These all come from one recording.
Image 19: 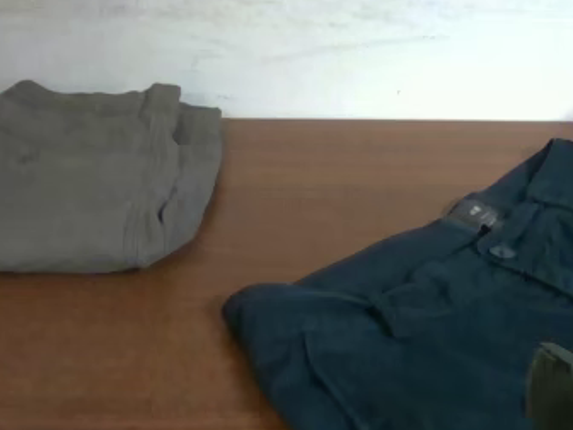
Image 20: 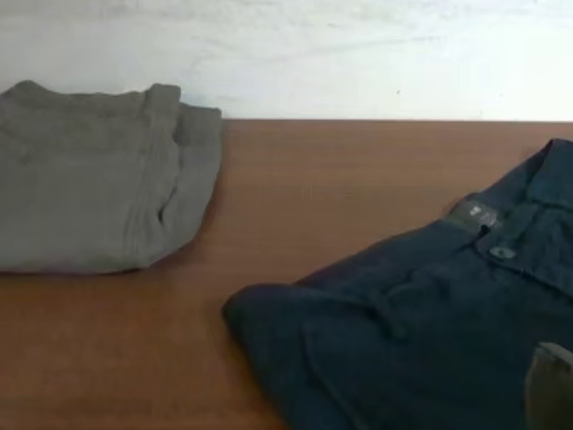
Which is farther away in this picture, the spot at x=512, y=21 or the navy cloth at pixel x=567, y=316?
the spot at x=512, y=21
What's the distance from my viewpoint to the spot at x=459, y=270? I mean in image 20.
388 millimeters
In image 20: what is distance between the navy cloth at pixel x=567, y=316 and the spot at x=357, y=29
351 millimeters
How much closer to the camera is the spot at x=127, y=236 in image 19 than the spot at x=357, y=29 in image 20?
187 millimeters
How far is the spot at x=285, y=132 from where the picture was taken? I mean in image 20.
592 millimeters
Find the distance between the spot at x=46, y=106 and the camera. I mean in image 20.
558 millimeters
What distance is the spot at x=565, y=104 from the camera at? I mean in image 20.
630 millimeters
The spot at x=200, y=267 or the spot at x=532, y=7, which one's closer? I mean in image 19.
the spot at x=200, y=267
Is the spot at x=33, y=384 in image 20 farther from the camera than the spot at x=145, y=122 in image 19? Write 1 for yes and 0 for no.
0
